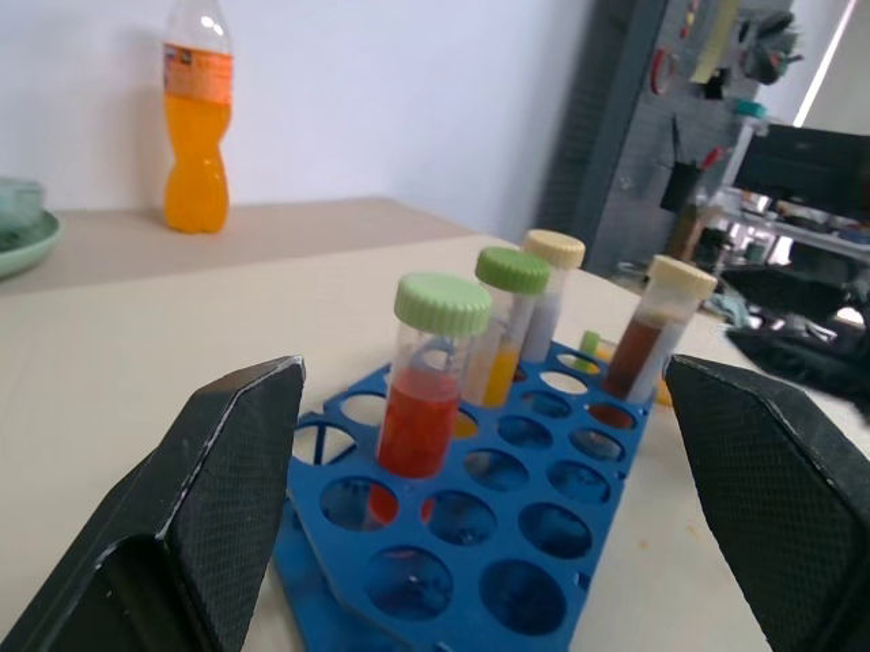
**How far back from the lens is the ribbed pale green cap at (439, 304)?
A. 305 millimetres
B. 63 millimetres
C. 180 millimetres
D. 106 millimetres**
C.

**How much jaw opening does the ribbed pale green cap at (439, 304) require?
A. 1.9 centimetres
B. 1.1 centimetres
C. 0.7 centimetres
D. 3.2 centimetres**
D.

